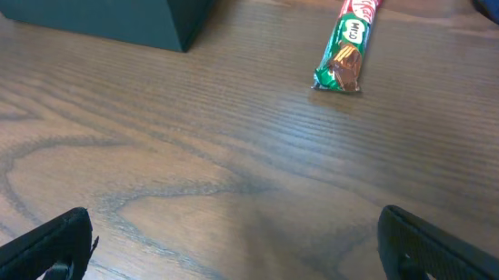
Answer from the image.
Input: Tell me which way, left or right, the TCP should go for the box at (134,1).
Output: I'm going with left.
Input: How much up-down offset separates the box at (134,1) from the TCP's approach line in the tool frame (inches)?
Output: I'd say 2.4 inches up.
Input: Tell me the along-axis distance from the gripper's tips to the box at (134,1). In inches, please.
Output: Roughly 6.8 inches.
